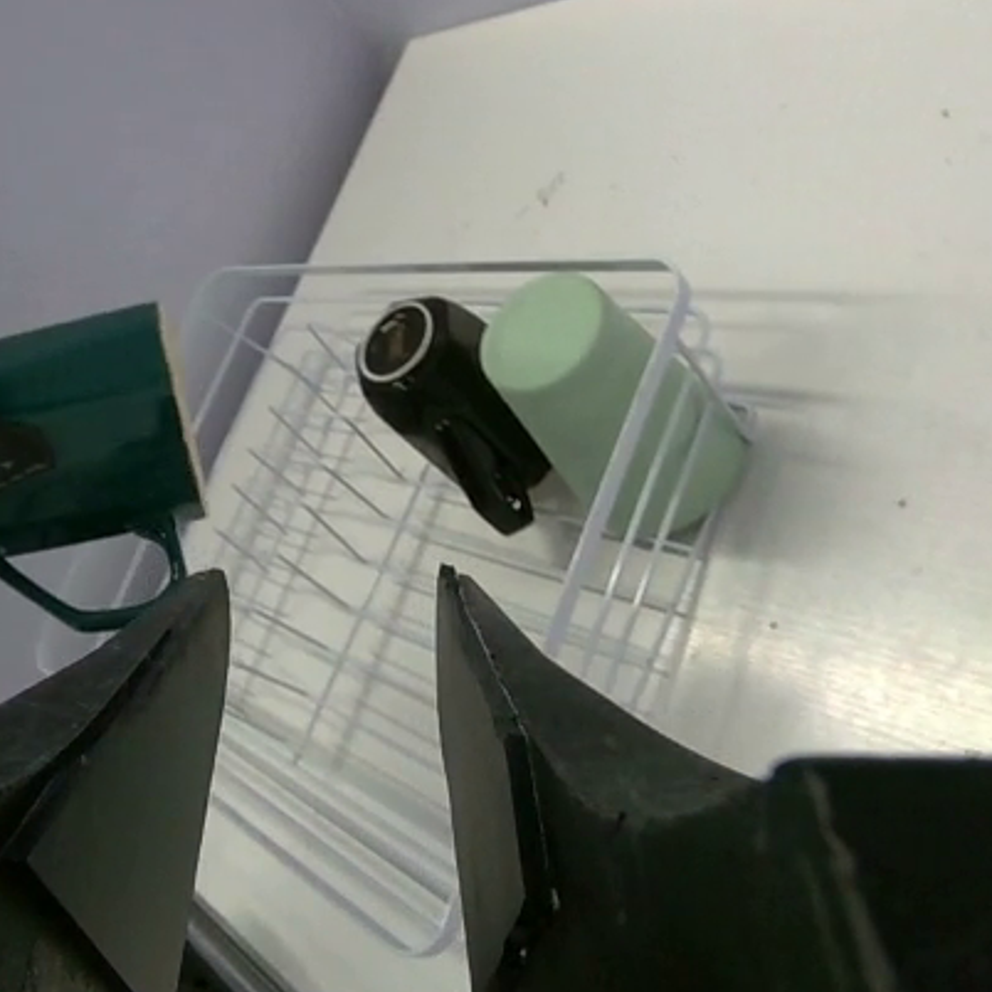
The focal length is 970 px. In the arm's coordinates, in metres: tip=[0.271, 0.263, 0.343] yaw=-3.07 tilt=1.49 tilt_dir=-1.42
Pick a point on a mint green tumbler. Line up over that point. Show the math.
Mint green tumbler: at (566, 356)
Spot straight below the gripper: (986, 891)
Offset right in the image ≈ -0.057 m
Offset up in the image ≈ 0.193 m
Image right, in the arm's axes = (cos(yaw), sin(yaw)) = (cos(-3.07), sin(-3.07)) = (-0.997, -0.072)
Image up, in the arm's axes = (-sin(yaw), cos(yaw)) = (0.072, -0.997)
Move = offset right * image right + offset up * image up = -0.057 * (-0.997, -0.072) + 0.193 * (0.072, -0.997) = (0.071, -0.188) m
New position = tip + move = (0.271, 0.263) + (0.071, -0.188) = (0.342, 0.075) m
Distance to move = sqrt(0.071^2 + (-0.188)^2) = 0.201 m
Lined up to begin with (within 0.02 m)? 0.201 >= 0.02, so no
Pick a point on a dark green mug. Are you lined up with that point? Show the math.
Dark green mug: at (92, 381)
Spot straight below the gripper: (986, 891)
Offset right in the image ≈ -0.147 m
Offset up in the image ≈ 0.138 m
Image right, in the arm's axes = (cos(yaw), sin(yaw)) = (cos(-3.07), sin(-3.07)) = (-0.997, -0.072)
Image up, in the arm's axes = (-sin(yaw), cos(yaw)) = (0.072, -0.997)
Move = offset right * image right + offset up * image up = -0.147 * (-0.997, -0.072) + 0.138 * (0.072, -0.997) = (0.156, -0.127) m
New position = tip + move = (0.271, 0.263) + (0.156, -0.127) = (0.427, 0.136) m
Distance to move = sqrt(0.156^2 + (-0.127)^2) = 0.201 m
Lined up (within 0.02 m)? 0.201 >= 0.02, so no
